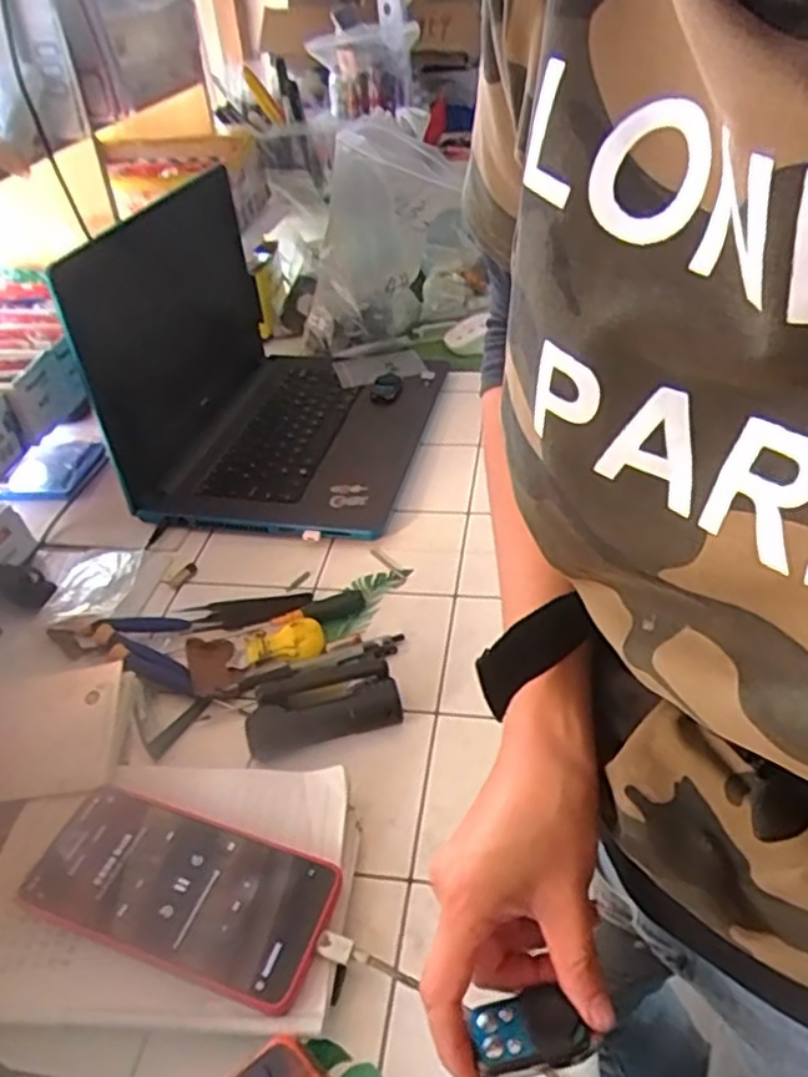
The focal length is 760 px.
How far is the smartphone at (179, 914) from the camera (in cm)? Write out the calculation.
Opposite edges: (53, 839), (315, 951)
Physical size across the view ≈ 15.6 cm
Apparent size = √((315 − 53)² + (951 − 839)²) = 285 px
Distance from the camera = focal length × physical size / apparent size = 760 × 15.6 / 285 = 41.6 cm
